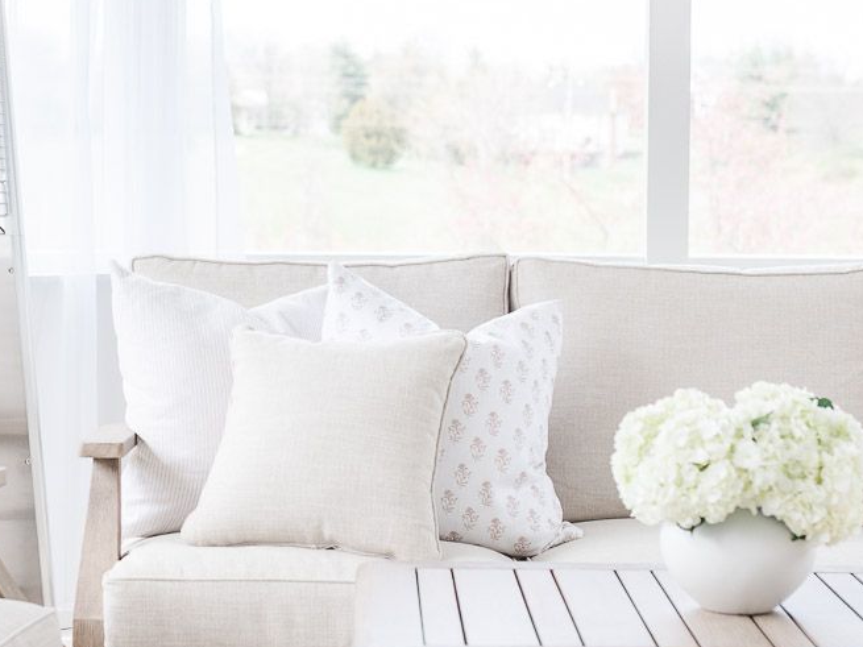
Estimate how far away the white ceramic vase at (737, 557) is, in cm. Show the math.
Edges: (661, 556), (815, 556)
True size ≈ 20.4 cm
Apparent size = 815 - 661 = 154 px
Focal length ≈ 2040 px
Depth = focal length · true size / apparent size = 2040 · 20.4 / 154 = 270.2 cm
